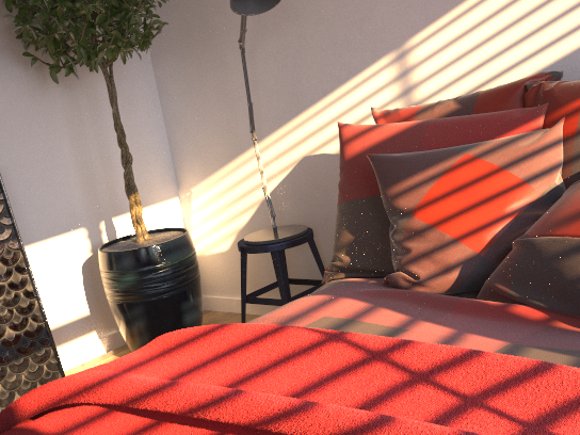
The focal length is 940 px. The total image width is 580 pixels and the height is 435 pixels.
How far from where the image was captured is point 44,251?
4.28 metres

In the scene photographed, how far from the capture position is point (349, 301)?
267cm

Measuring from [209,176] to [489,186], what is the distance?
7.01 feet

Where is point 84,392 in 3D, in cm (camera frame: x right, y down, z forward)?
(-46, 40, 211)

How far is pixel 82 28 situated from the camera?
12.5ft

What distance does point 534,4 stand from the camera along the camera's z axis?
3.33m

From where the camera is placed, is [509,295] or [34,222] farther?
[34,222]

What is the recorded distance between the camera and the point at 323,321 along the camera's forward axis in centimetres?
250

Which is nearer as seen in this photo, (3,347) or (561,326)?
(561,326)

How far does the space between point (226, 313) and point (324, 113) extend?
4.19 ft

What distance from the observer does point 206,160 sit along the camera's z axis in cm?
467

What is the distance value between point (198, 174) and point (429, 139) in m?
1.85

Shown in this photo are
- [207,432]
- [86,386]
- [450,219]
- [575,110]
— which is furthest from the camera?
[575,110]

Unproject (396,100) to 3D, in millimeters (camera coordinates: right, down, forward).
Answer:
(427, -468, 3827)

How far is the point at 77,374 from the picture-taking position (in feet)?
7.36

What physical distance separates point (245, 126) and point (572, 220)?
90.6 inches

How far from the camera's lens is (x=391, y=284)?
9.13 feet

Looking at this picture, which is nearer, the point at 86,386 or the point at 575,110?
the point at 86,386

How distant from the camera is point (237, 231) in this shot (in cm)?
466

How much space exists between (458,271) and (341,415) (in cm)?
113

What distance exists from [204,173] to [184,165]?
0.14 metres

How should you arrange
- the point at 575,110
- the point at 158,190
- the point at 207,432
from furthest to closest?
the point at 158,190 → the point at 575,110 → the point at 207,432

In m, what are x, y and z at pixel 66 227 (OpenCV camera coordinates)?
(-1.04, 0.05, 4.37)
